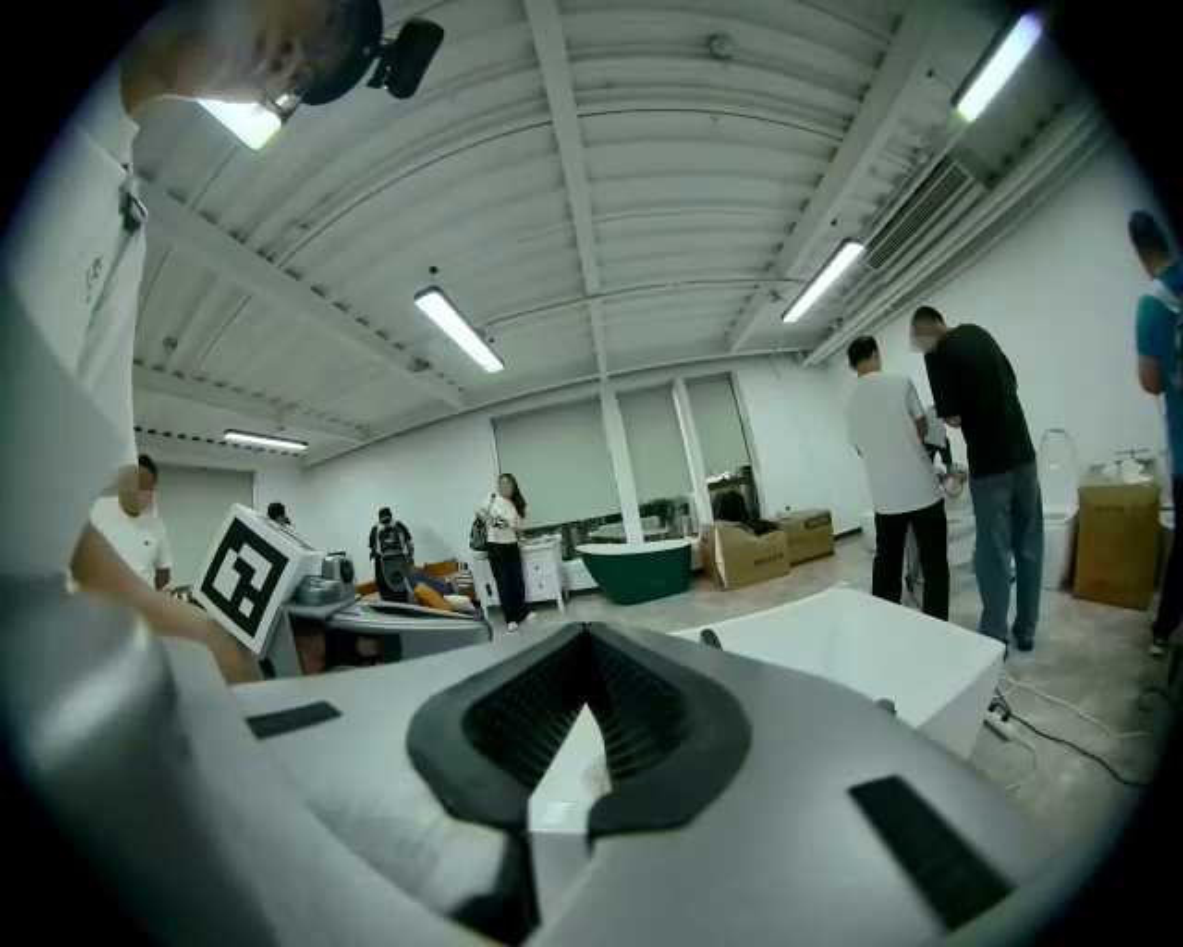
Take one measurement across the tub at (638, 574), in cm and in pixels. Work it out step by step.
True span ≈ 102.1 cm
Edge pixels: (592, 575), (689, 569)
Span in the image = √((689 − 592)² + (575 − 569)²) = 97 px
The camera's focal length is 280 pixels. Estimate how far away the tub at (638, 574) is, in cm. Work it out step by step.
Distance = focal length × true span ÷ span in the image = 280 × 102.1 ÷ 97 = 294.7 cm
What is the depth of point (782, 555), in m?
2.466
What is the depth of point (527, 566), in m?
2.983
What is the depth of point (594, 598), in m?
3.132
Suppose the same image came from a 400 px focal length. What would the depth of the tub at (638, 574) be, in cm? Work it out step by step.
Distance = focal length × true span ÷ span in the image = 400 × 102.1 ÷ 97 = 421.0 cm
